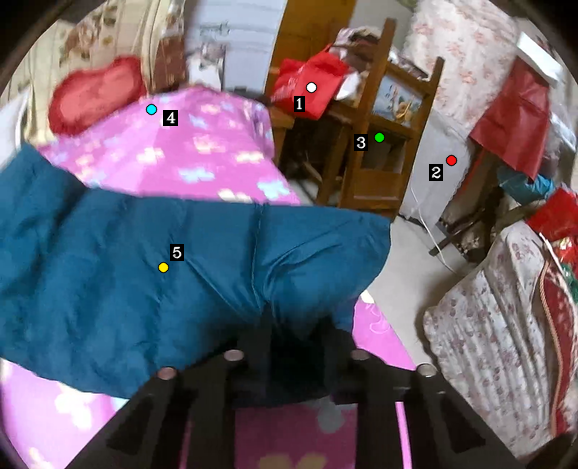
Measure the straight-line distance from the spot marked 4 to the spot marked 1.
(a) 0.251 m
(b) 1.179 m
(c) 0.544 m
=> (c) 0.544 m
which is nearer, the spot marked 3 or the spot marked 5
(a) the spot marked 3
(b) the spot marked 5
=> (b) the spot marked 5
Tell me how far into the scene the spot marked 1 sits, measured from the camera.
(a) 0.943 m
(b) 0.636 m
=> (b) 0.636 m
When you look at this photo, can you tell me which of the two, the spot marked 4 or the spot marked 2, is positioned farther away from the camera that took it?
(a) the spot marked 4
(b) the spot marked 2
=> (b) the spot marked 2
